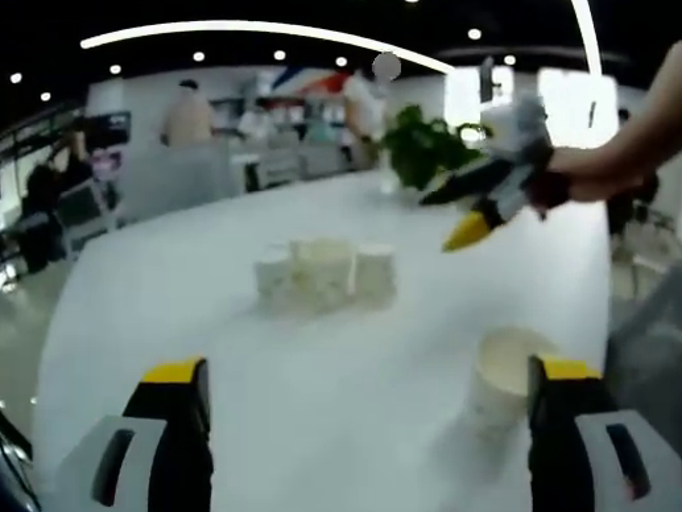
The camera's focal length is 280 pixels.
### How much extra depth does the potted plant at (x=425, y=149) have over the white bench at (x=306, y=418) in centimeters? A rough figure will do. Digits only.
48

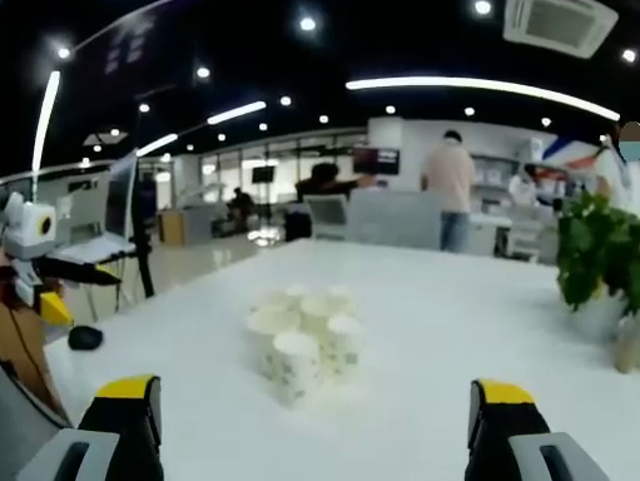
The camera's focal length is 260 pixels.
### How much extra depth does the spot at pixel (x=147, y=186) have over the spot at pixel (x=153, y=420) in centimeters? A rough figure will do. Digits only.
455

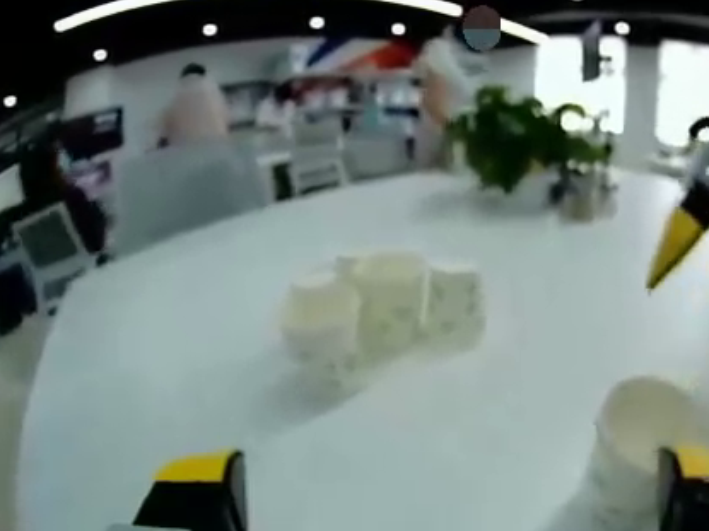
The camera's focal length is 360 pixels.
### How much extra depth does the spot at pixel (x=393, y=241) have over the single white paper cup at (x=644, y=437) in centimeters? A rough figure will do. Digits only.
56

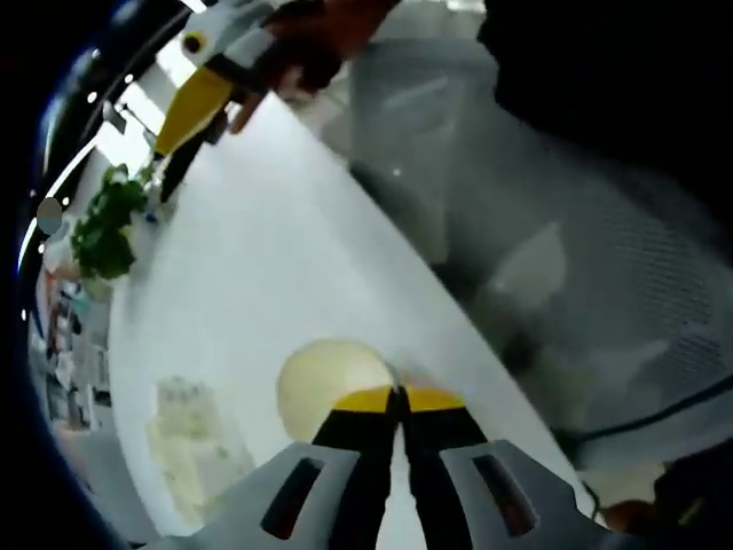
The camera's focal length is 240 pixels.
### How much extra depth does the spot at pixel (x=210, y=293) have over the spot at pixel (x=520, y=391) in centimeters? A rough figure will do. Digits only.
12

